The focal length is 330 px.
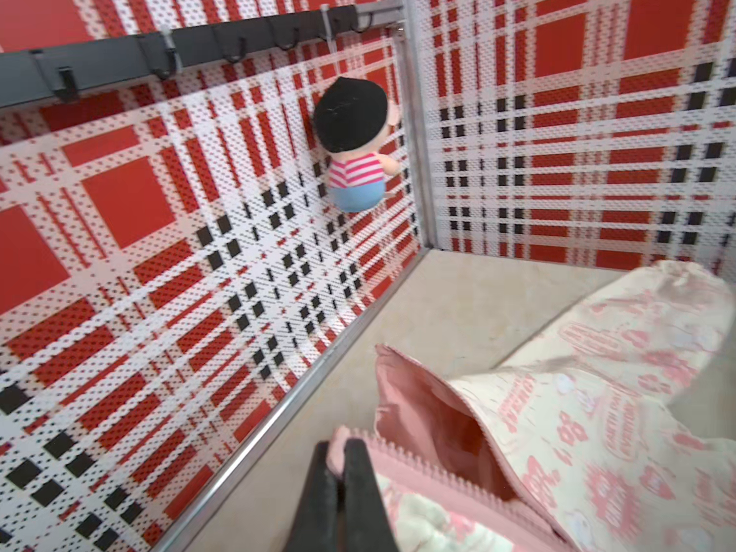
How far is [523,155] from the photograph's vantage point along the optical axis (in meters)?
0.660

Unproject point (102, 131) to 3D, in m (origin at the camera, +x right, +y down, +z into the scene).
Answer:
(-0.250, -0.127, 0.284)

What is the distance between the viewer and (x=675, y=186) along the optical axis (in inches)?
22.72

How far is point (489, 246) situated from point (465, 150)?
8.57 inches

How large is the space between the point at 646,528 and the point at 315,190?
1.698ft

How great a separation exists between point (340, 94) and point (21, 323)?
1.379 feet

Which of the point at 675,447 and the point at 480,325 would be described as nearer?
the point at 675,447

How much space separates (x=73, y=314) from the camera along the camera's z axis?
0.956ft

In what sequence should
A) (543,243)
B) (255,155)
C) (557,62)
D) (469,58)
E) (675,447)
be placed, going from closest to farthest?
1. (675,447)
2. (255,155)
3. (557,62)
4. (469,58)
5. (543,243)

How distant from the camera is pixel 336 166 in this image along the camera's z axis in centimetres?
48.8

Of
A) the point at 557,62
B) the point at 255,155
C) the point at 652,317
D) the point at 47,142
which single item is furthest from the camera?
the point at 557,62

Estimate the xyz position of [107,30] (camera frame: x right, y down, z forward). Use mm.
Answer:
(-233, -205, 269)

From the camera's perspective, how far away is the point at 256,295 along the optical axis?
0.482 m

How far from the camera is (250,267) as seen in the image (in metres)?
0.462

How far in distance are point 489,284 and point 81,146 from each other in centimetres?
62.7

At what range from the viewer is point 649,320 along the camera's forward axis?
49.4 cm

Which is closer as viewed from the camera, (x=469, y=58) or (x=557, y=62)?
(x=557, y=62)

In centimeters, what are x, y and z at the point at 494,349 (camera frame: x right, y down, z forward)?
(18.7, 10.4, 51.9)

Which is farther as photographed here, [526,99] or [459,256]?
[459,256]

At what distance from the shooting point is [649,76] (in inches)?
20.55

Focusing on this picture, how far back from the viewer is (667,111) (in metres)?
0.533

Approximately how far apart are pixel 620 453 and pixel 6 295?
1.845 ft

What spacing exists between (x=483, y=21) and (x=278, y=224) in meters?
0.481
